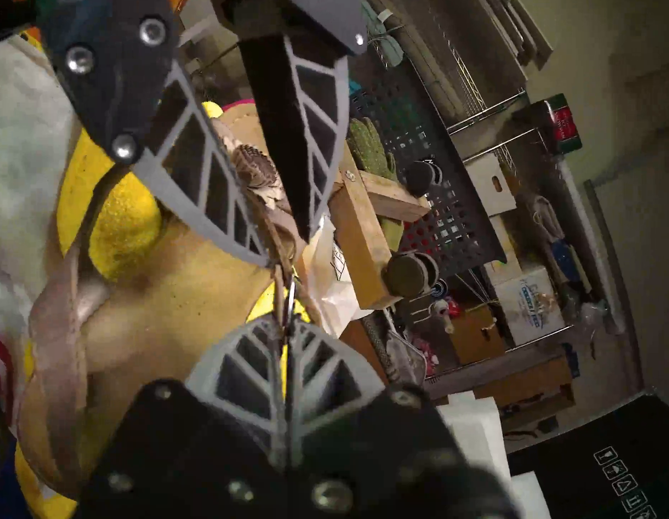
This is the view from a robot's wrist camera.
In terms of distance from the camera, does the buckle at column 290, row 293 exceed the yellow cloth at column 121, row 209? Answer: No.
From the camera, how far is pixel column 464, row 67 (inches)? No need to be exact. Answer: About 80 in.
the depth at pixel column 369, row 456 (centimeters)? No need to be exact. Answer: About 6 cm.
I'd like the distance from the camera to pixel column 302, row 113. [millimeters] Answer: About 109 mm.
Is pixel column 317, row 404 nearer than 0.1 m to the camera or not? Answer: Yes.
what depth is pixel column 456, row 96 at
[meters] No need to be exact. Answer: About 2.08 m.
